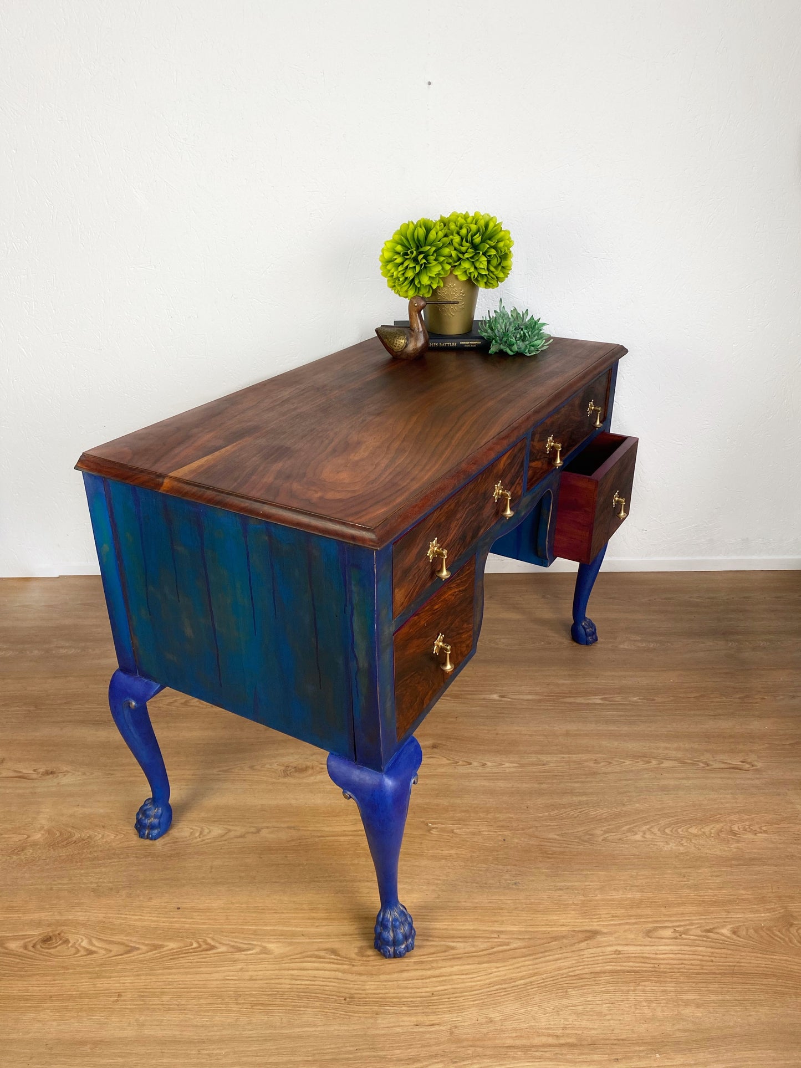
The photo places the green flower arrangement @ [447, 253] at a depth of 2.69 m.
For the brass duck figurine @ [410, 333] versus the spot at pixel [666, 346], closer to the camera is the brass duck figurine @ [410, 333].
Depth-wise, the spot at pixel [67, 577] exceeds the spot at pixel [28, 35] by 0.68 m.
